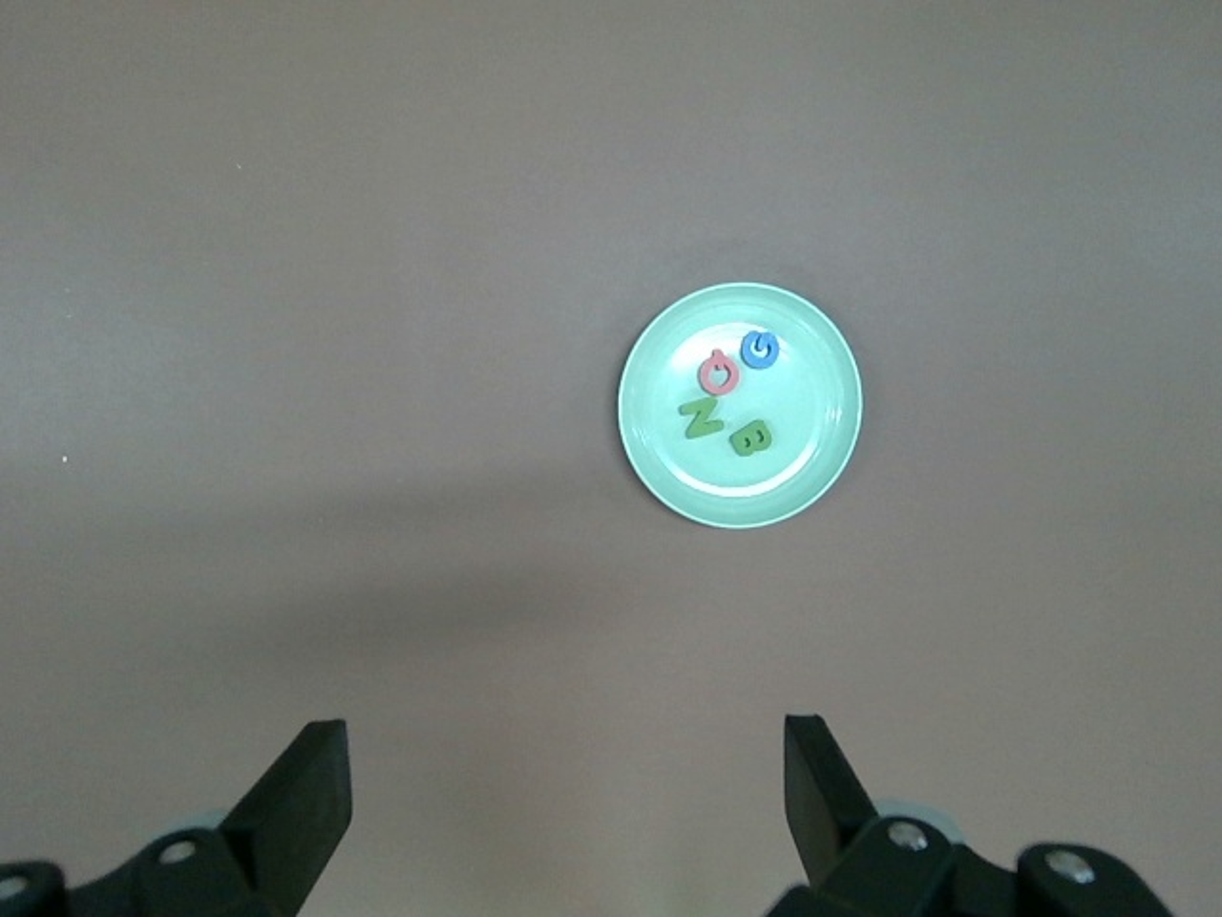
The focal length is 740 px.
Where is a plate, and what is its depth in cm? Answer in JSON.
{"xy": [739, 386], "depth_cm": 61.0}
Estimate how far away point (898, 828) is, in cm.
10.5
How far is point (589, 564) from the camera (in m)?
0.628
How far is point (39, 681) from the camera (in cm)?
62.6
